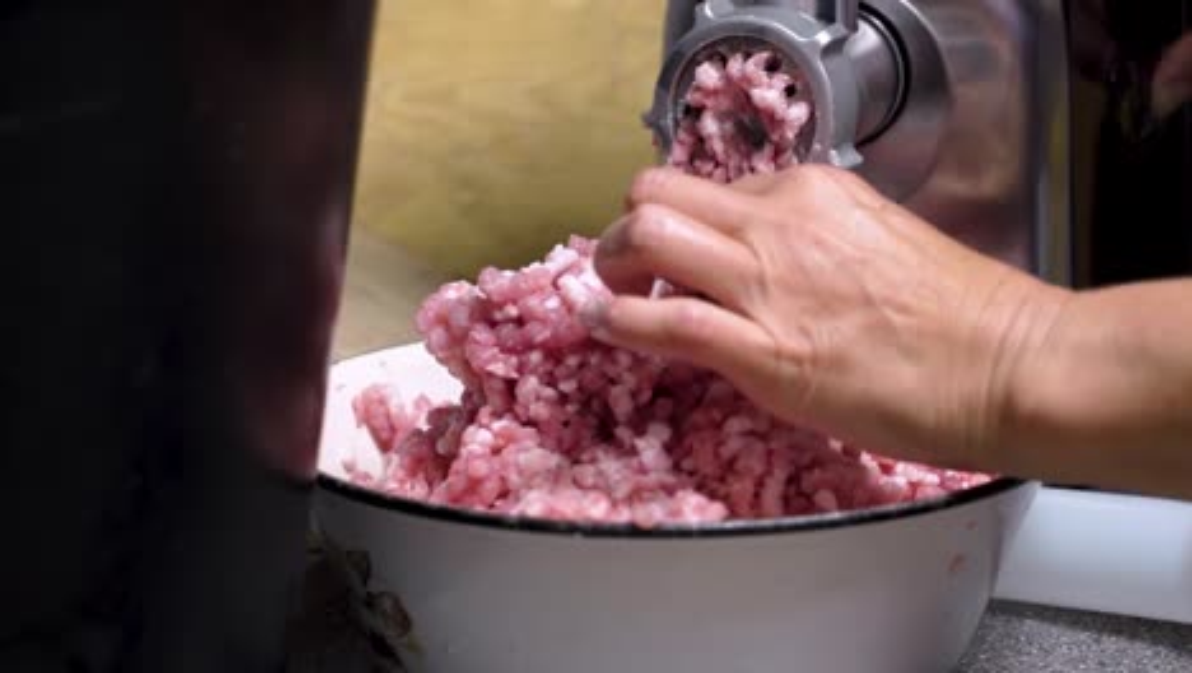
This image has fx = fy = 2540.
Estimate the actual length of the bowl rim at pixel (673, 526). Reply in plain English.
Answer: close to 24.5 cm
